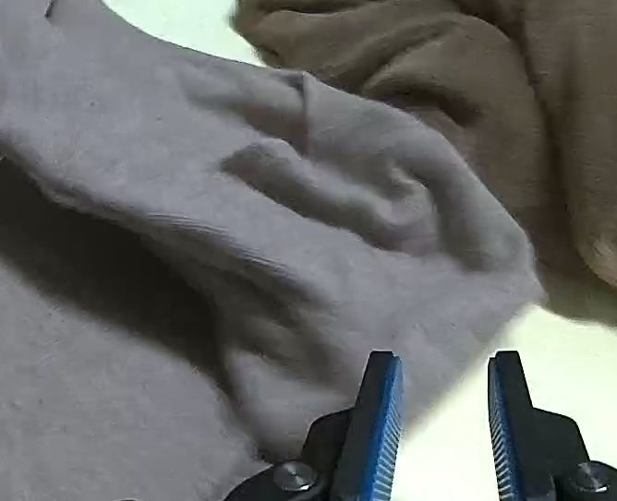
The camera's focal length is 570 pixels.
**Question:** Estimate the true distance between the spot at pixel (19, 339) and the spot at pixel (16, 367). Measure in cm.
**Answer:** about 0.9cm

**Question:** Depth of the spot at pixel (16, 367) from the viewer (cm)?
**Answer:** about 14.9cm

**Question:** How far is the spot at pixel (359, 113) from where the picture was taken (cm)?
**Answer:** about 23.4cm

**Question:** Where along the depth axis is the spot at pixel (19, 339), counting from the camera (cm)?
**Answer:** about 15.4cm

